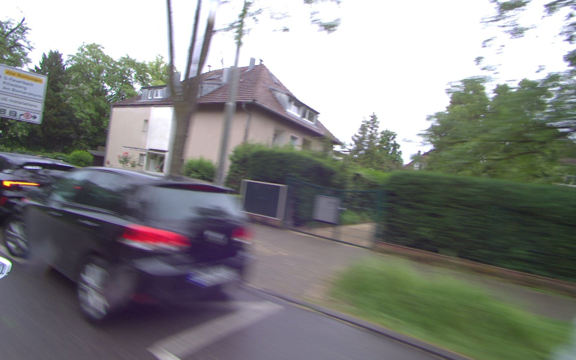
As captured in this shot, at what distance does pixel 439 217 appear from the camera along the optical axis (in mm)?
7271

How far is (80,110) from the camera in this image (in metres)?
31.6

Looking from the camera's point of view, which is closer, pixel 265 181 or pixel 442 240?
pixel 442 240

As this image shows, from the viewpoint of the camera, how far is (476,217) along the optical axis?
22.4 feet

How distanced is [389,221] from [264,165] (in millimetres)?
4787

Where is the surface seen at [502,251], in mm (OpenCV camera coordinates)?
(4789, 1379, 6661)

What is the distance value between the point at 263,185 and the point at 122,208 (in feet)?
23.3

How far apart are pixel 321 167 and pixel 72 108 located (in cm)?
3399

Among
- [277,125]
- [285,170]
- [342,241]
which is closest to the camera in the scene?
[342,241]

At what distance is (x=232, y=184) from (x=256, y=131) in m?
3.82

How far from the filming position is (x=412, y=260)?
730cm

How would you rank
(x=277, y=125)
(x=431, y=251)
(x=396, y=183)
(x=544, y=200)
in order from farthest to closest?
(x=277, y=125), (x=396, y=183), (x=431, y=251), (x=544, y=200)

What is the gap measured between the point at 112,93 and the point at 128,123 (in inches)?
559

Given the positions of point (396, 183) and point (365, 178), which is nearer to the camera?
point (396, 183)

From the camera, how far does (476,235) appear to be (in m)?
6.85

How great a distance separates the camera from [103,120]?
3376 cm

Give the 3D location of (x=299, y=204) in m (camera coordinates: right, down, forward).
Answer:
(0.35, 0.54, 9.98)

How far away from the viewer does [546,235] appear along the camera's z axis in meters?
6.22

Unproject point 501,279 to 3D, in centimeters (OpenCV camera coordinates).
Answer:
(464, 191, 648)

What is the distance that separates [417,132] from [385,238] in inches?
176

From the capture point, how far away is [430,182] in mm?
7352

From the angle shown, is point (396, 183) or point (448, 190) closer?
point (448, 190)

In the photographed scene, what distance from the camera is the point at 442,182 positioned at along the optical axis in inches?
286
